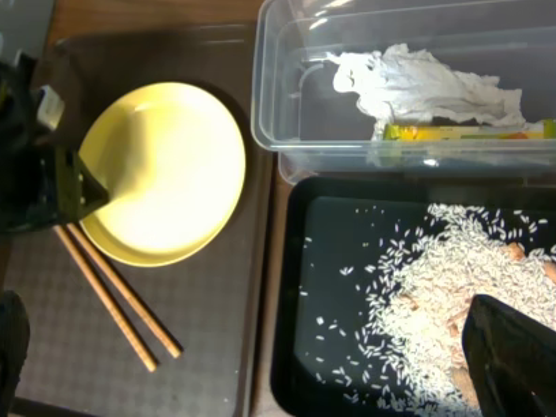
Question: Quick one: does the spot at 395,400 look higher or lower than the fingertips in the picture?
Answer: The spot at 395,400 is lower in the picture.

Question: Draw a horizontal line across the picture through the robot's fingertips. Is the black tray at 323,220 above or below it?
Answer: In the picture, the black tray at 323,220 is above the robot's fingertips.

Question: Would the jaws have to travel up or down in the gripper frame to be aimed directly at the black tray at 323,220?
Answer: Go down.

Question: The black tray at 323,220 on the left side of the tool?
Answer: Nope

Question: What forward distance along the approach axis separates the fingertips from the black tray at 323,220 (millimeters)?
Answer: Around 270 mm forward.

